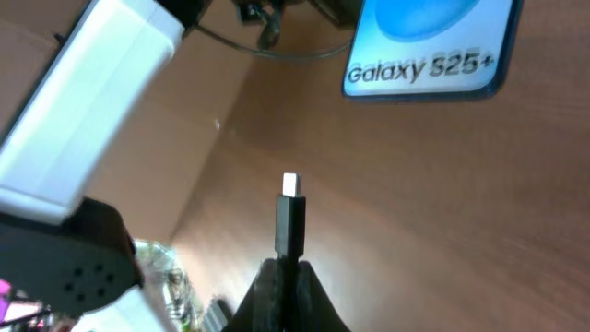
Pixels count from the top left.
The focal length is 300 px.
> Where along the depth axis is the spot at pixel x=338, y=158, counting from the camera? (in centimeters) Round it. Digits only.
51
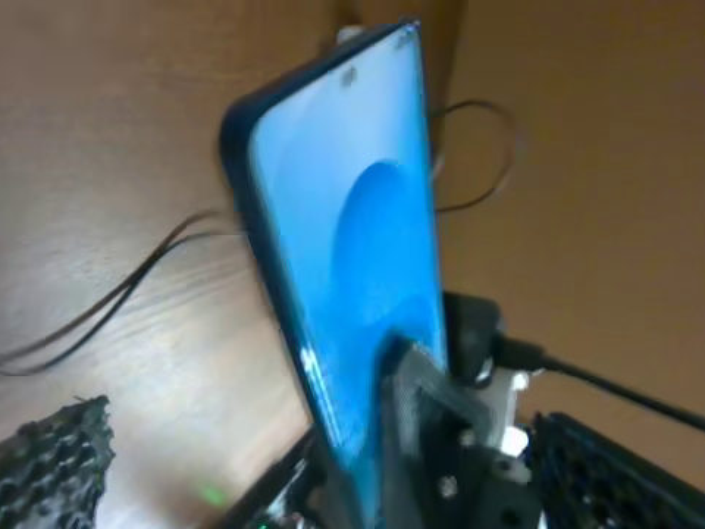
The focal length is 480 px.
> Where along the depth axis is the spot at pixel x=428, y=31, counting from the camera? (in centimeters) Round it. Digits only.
68
